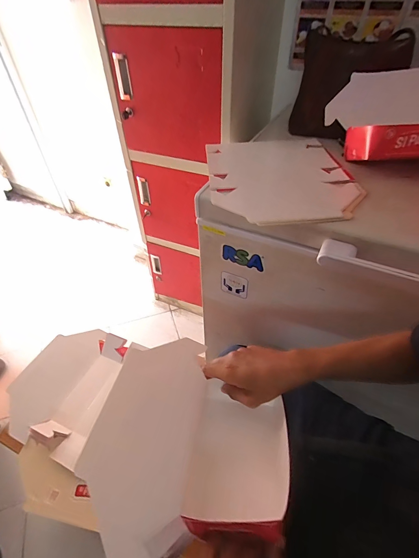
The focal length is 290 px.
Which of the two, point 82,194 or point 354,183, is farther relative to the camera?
point 82,194

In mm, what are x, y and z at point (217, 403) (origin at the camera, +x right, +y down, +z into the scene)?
(14, 205, 478)

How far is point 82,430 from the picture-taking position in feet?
1.93

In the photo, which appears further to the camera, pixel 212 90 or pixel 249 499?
pixel 212 90

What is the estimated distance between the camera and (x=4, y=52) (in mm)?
1306

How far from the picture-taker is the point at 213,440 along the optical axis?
1.504 feet

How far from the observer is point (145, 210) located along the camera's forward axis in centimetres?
102.7

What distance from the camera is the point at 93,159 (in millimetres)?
1533

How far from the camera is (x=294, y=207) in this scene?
520 mm

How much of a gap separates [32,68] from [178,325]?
1.36 meters

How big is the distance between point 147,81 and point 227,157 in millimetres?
317

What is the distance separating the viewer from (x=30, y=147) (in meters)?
1.58

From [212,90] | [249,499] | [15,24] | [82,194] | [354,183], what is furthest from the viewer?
[82,194]

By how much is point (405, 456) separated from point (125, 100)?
3.268 ft

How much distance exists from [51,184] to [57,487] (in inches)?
64.02

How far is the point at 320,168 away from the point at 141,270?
1.16 meters

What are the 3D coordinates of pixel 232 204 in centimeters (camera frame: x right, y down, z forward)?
(4.4, -14.0, 54.5)

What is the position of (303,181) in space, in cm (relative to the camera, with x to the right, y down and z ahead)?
(19.4, -20.2, 60.0)

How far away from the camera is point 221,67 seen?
0.69 m

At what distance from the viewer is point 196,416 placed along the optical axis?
0.47 m

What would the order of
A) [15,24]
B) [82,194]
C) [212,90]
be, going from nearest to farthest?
[212,90]
[15,24]
[82,194]

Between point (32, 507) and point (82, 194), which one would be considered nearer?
point (32, 507)

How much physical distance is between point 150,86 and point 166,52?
0.331 ft
